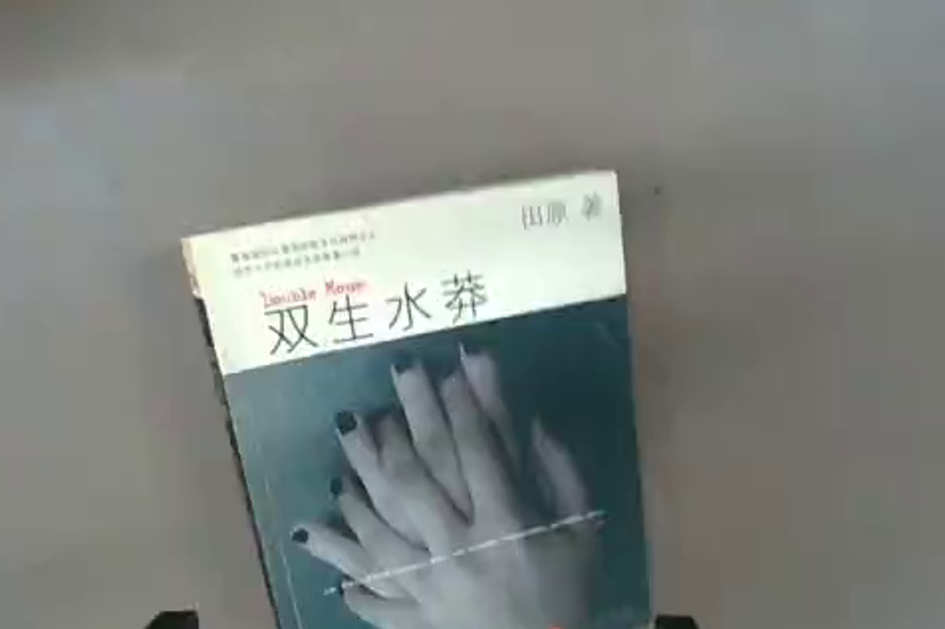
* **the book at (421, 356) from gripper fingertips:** 0.16 meters.
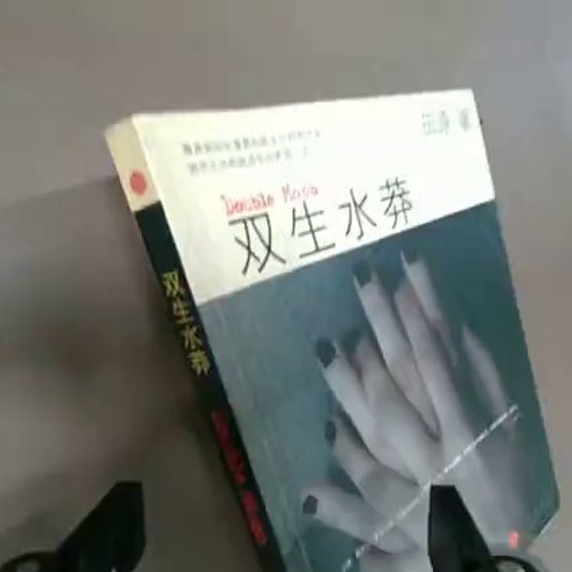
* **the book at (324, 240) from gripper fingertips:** 0.08 meters.
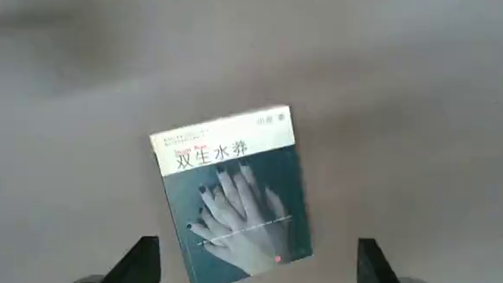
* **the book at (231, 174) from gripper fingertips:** 0.26 meters.
